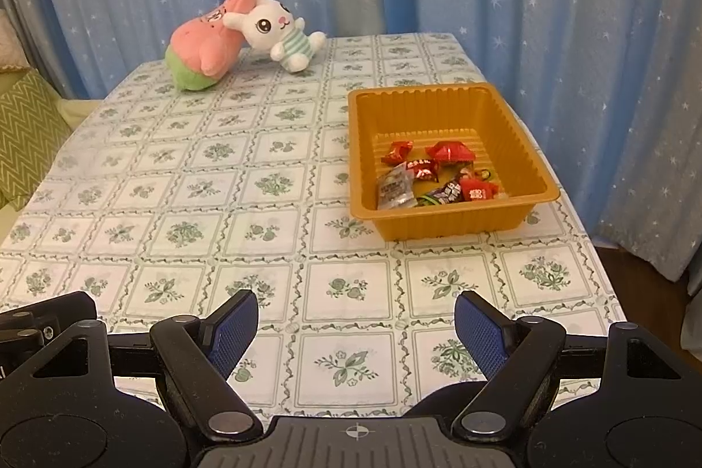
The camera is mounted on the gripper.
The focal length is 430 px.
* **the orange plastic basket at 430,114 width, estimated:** 21.2cm
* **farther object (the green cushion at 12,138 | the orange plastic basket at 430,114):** the green cushion
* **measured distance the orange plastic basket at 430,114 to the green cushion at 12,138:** 131.5cm
